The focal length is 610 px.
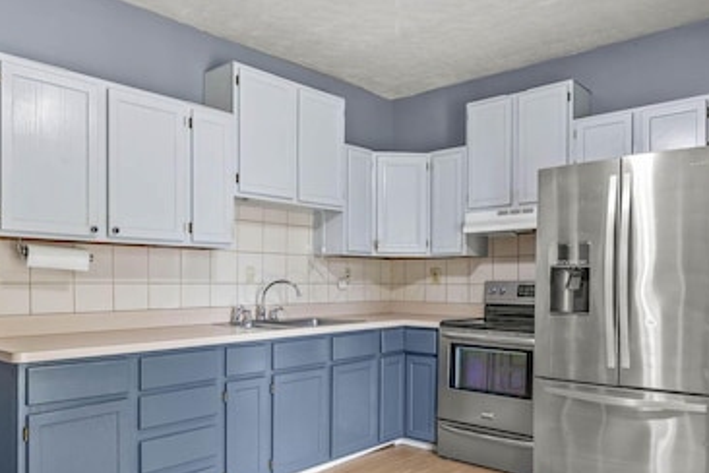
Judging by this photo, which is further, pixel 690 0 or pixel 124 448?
pixel 690 0

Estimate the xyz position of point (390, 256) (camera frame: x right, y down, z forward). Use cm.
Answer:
(27, 16, 457)

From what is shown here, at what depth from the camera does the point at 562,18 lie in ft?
11.6

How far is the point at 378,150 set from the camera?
5.04m

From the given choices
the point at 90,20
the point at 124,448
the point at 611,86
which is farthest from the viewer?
the point at 611,86

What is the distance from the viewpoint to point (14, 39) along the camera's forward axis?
294cm

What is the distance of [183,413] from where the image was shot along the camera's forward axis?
9.18ft

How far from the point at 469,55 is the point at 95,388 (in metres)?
3.06

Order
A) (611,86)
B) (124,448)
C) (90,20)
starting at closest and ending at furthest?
1. (124,448)
2. (90,20)
3. (611,86)

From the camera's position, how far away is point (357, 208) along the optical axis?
4383mm

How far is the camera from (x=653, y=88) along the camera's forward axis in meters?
3.73

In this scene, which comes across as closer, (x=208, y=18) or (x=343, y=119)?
(x=208, y=18)

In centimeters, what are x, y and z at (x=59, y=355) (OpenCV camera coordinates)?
(-117, 48, 239)

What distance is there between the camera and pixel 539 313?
3.26 m

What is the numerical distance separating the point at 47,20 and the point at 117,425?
6.46ft

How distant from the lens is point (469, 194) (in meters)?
4.22

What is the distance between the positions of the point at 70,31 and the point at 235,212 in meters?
1.29

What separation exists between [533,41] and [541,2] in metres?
0.55

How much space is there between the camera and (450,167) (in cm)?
440

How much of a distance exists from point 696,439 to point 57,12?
12.0ft

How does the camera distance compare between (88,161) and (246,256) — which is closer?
(88,161)

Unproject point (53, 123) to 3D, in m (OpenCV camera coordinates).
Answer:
(-1.34, -0.49, 2.77)

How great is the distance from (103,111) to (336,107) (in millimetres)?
1634
